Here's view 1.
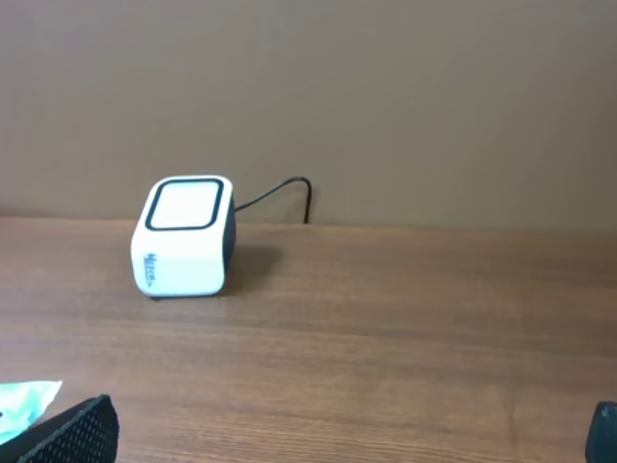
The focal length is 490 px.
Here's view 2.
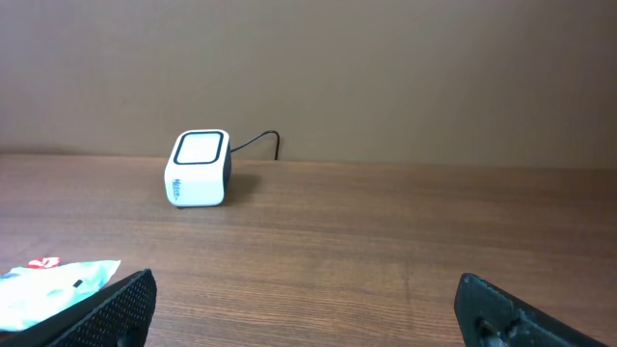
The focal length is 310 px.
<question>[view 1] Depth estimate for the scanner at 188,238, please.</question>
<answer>483 millimetres</answer>
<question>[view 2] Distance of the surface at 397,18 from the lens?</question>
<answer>507 millimetres</answer>
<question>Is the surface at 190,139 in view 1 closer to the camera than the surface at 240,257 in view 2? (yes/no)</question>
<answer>no</answer>
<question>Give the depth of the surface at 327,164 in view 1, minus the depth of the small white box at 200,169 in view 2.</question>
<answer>140 millimetres</answer>
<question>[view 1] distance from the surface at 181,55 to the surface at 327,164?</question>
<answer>211 millimetres</answer>
